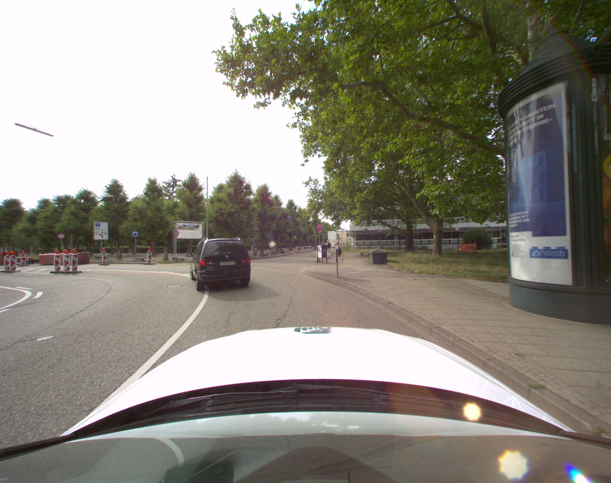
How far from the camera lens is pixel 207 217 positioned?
2438 centimetres

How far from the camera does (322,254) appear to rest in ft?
52.9

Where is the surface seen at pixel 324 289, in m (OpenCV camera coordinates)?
(0.47, 1.54, 7.29)

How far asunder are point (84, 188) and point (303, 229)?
36506 millimetres

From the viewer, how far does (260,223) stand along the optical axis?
3299 cm

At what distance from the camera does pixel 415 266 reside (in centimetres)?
1170

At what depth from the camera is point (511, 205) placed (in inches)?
183

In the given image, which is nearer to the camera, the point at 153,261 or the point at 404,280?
the point at 404,280

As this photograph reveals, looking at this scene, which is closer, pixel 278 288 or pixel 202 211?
pixel 278 288

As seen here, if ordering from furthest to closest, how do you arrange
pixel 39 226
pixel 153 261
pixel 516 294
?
pixel 39 226, pixel 153 261, pixel 516 294

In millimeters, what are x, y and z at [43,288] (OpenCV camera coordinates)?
(-11000, 1965, 9423)

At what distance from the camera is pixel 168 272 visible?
13.3 m

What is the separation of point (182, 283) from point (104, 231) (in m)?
24.8

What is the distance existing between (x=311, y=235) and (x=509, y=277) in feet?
206

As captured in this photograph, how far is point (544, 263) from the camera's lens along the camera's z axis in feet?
13.5

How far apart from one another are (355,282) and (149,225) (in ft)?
104

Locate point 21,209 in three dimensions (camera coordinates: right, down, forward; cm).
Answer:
(-5880, -621, 4668)

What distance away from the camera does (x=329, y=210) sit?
1163 inches

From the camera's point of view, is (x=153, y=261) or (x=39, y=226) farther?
(x=39, y=226)

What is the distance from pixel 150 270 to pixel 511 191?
18.3 meters

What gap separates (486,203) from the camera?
5476 mm

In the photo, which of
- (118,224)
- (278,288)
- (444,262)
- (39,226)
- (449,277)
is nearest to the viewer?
(278,288)

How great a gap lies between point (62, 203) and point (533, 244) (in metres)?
56.1
